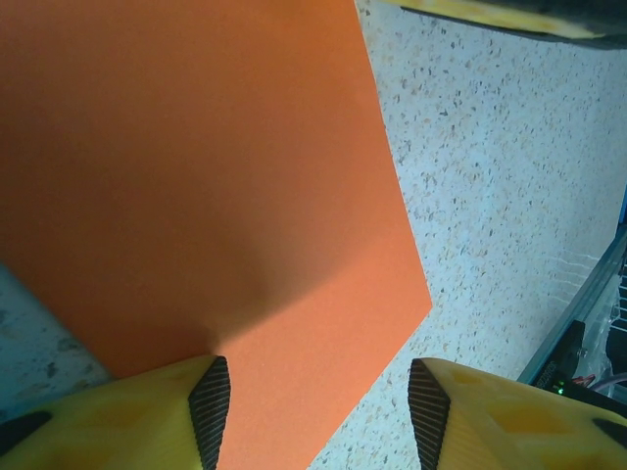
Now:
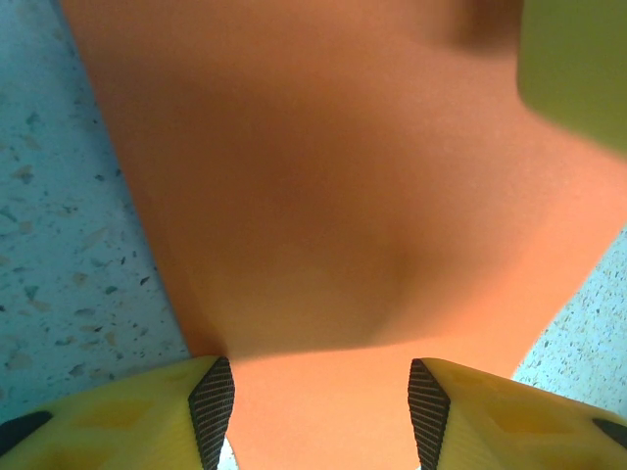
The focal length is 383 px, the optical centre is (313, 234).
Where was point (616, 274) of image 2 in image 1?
[543, 167]
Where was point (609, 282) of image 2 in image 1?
[538, 174]
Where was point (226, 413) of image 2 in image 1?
on the gripper
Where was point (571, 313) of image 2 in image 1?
[510, 203]
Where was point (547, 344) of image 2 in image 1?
[491, 233]
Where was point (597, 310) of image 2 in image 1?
[530, 202]
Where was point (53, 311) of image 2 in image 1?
out of view
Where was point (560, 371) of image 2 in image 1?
[503, 262]
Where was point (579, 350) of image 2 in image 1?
[517, 241]
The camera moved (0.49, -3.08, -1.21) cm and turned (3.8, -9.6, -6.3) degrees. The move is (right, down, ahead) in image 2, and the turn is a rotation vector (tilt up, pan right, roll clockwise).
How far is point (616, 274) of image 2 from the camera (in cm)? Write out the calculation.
Same point in image 1: (543, 167)
Lens distortion: small
With the camera's turn undone = (543, 167) rotated by (-3.8, 9.6, 6.3) degrees = (644, 218)
Shift in y = 218 - 274 = -56 px
Pixels from centre = 218 - 234 = -16 px
Depth = (focal length · move down - pixels from centre · move ahead) / shift = (383 · (-3.08) - (-16) · (-1.21)) / (-56) = (-1179.64 - 19.36) / (-56) = -1199 / (-56) = 21.4 cm
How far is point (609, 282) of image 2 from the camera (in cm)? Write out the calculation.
Same point in image 1: (538, 174)
Lens distortion: small
With the camera's turn undone = (538, 174) rotated by (-3.8, 9.6, 6.3) degrees = (637, 226)
Shift in y = 226 - 282 = -56 px
Pixels from centre = 226 - 234 = -8 px
Depth = (focal length · move down - pixels from centre · move ahead) / shift = (383 · (-3.08) - (-8) · (-1.21)) / (-56) = (-1179.64 - 9.68) / (-56) = -1189.32 / (-56) = 21.2 cm
